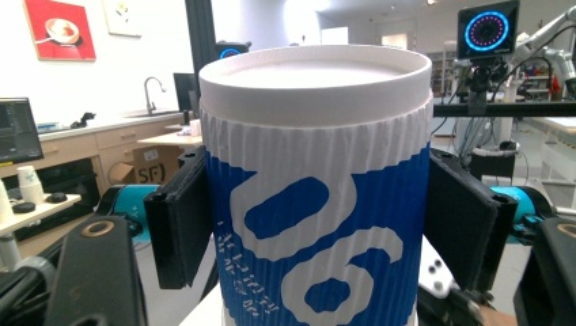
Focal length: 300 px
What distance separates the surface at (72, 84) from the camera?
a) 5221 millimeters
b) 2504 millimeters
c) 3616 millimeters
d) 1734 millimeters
b
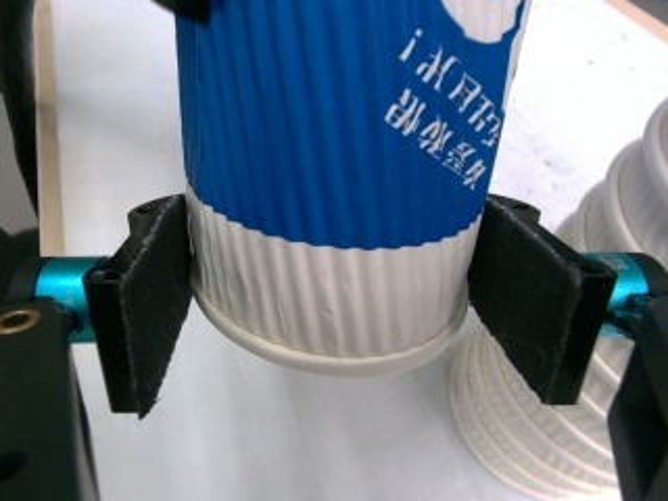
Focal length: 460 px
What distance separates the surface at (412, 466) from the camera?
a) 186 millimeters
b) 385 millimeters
a
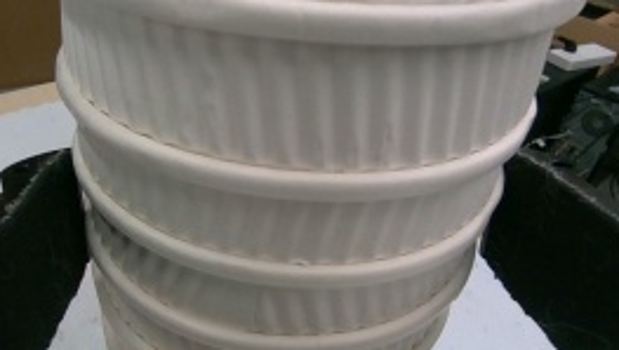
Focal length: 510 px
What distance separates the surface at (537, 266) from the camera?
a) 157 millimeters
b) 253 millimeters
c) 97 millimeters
c
